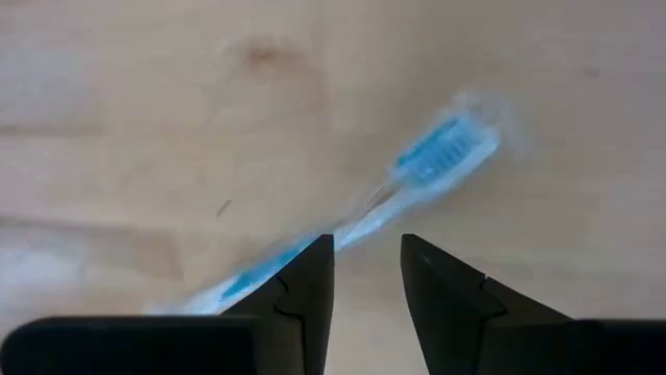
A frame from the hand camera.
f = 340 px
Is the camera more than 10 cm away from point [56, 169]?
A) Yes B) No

A)

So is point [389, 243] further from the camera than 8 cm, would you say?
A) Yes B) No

A)

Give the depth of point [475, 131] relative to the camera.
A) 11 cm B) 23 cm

A)

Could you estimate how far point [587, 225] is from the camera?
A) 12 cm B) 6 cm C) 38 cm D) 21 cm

A)

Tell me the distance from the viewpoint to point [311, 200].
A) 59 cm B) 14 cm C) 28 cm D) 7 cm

B)

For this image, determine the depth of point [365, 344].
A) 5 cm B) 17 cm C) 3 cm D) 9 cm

B)

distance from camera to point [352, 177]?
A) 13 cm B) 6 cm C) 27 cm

A)

